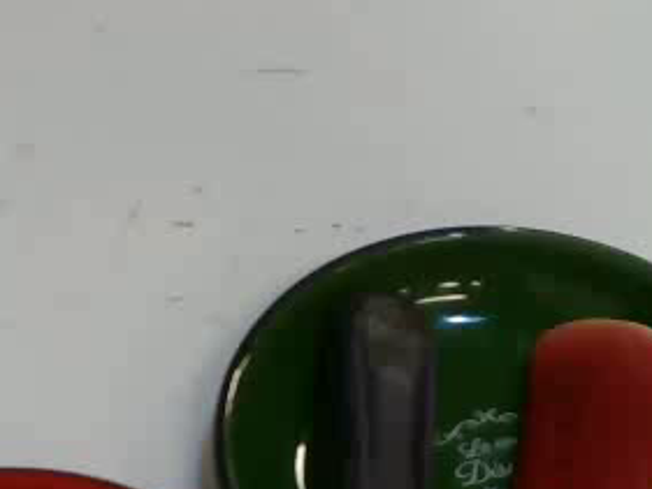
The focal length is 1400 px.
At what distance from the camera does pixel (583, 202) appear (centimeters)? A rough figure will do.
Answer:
Around 69 centimeters
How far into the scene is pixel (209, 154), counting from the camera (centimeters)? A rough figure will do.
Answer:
Around 71 centimeters
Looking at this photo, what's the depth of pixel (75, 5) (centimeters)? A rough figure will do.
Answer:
Around 80 centimeters
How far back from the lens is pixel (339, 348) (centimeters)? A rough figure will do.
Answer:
Around 56 centimeters
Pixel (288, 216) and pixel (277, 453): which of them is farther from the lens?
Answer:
Pixel (288, 216)
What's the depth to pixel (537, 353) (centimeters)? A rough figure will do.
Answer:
Around 60 centimeters
